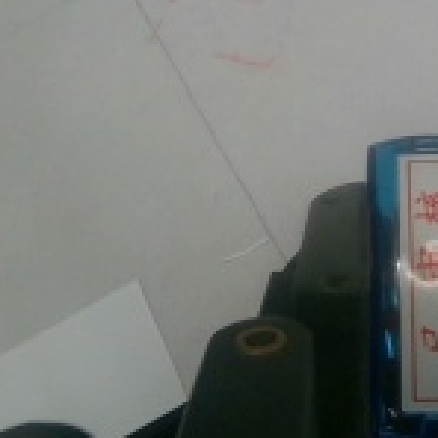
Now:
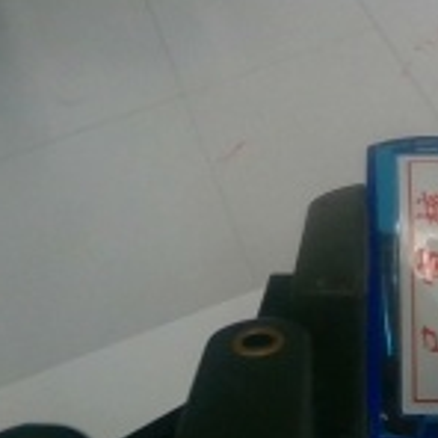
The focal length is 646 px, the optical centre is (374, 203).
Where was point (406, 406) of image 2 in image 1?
moved
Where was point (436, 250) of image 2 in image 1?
moved
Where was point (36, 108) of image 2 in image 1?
out of view
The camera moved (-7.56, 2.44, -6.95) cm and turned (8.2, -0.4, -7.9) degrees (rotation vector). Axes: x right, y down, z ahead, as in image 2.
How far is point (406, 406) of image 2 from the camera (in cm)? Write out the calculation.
Same point in image 1: it moved, so can't triangulate
Estimated depth ≈ 8.3 cm
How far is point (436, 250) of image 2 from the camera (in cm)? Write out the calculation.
Same point in image 1: it moved, so can't triangulate
Estimated depth ≈ 8.9 cm
